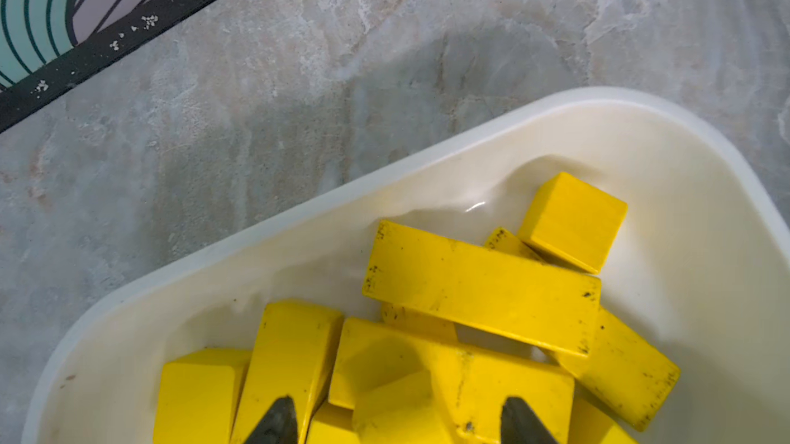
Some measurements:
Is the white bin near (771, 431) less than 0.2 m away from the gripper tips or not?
Yes
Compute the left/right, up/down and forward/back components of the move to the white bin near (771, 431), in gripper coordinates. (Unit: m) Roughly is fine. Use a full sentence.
In the end effector's own frame, reaching the white bin near (771, 431) takes a move of 0.13 m to the right, 0.04 m down and 0.02 m forward.
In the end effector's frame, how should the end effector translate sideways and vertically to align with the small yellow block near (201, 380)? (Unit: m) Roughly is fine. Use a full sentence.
To line the gripper up with the small yellow block near (201, 380) in its own frame, it should move 0.08 m to the left and 0.04 m down.
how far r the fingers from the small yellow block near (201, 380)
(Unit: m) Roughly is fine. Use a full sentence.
The small yellow block near (201, 380) lies roughly 0.10 m from the fingertips.
